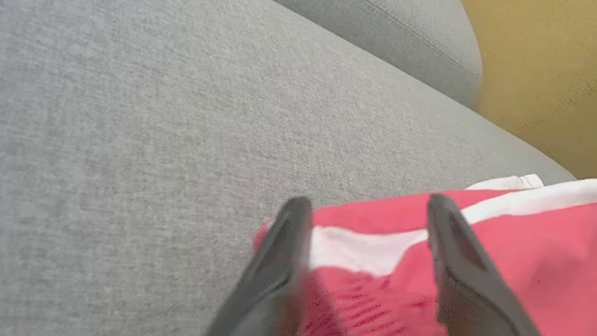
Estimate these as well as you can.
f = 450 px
(1) I'm checking: the surface at 507,31 further than 200 centimeters from the camera? True or false?
Solution: false
(2) Which has the larger distance to the camera, the surface at 196,240 or the surface at 347,47?
Solution: the surface at 347,47
(3) Range to the surface at 142,95? (Unit: cm)
Solution: 16.0 centimeters
(4) What is the distance between the camera and the surface at 520,86? (Unit: cm)
Solution: 65.5 centimeters
(5) Give me the direct distance from the surface at 261,13 to the surface at 507,31. (Unit: cm)
Solution: 58.8 centimeters
(6) Of the surface at 261,13 and the surface at 453,92, which one is farther from the camera?
Solution: the surface at 453,92
